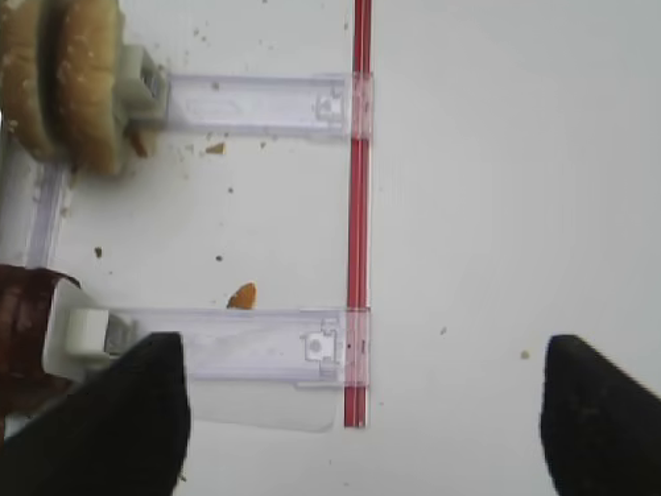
nearest pick (the spot at 189,111, the spot at 566,462) ... The spot at 566,462
nearest pick (the spot at 184,100, the spot at 75,78) ... The spot at 75,78
the spot at 364,467 depth ... 31.2 cm
3D dist the spot at 566,462 to the spot at 75,78 ... 25.4 cm
est. distance the spot at 454,441 to the spot at 184,100 ... 23.0 cm
the spot at 478,455 to the spot at 364,467 dist ... 5.4 cm
measured depth of the spot at 454,441 ... 31.5 cm
